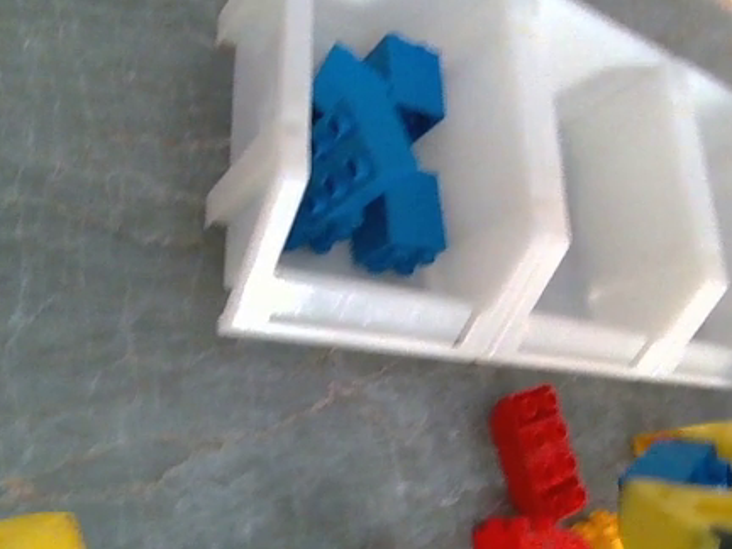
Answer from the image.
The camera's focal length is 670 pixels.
What's the range from the camera to the blue brick @ column 675, row 466? A rough figure will do.
19 cm
Estimate how far from the lens point column 302, row 526 is. A rough figure will do.
26 cm
From where this photo was taken, how far away is point column 444, row 248? A rough figure will do.
30 cm
Is point column 305, row 290 nearer the camera than point column 524, row 288 is? Yes or no?
yes
How far does the camera sit from point column 619, row 33? A rough figure will do.
35 cm
How far into the scene is point column 527, row 12, counting from the camera? A rough figure will do.
31 cm
What is the direct line distance between the blue brick @ column 675, row 466 and point column 527, row 12? A rough figure will do.
22 cm
